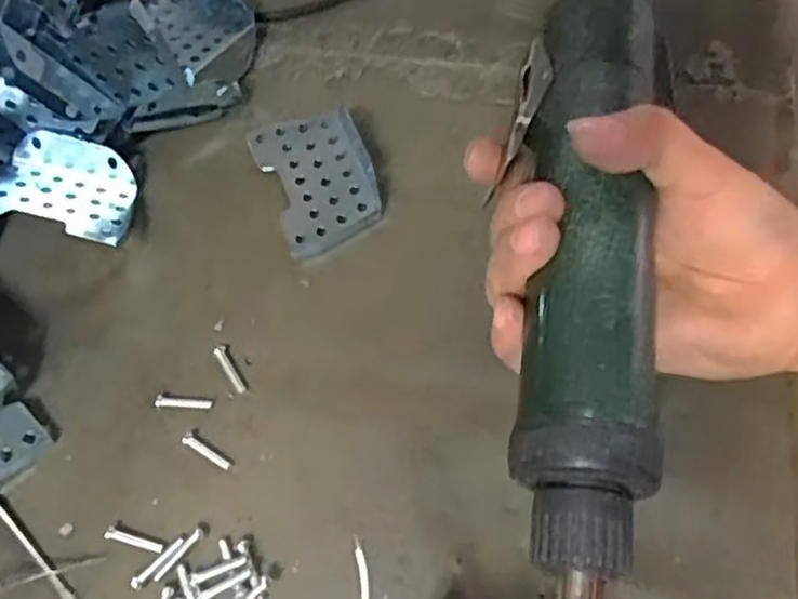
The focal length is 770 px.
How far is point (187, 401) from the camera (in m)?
0.306
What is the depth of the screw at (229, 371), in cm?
31.4
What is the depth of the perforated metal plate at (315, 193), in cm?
35.2
